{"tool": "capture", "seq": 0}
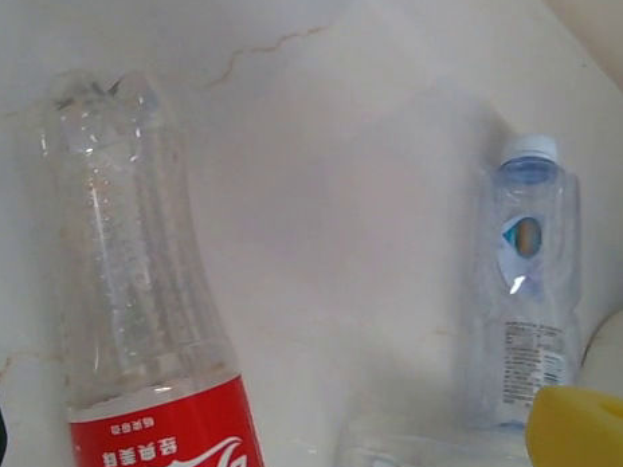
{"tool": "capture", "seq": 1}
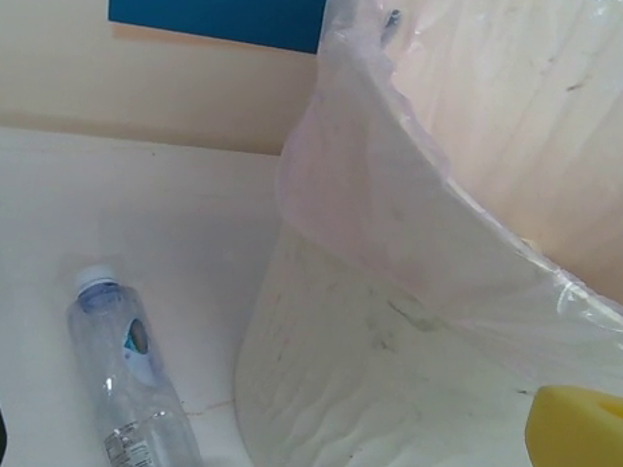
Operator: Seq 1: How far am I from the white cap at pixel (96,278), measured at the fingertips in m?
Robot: roughly 0.322 m
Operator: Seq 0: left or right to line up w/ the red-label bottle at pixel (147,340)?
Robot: left
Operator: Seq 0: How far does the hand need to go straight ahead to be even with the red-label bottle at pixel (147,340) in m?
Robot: roughly 0.066 m
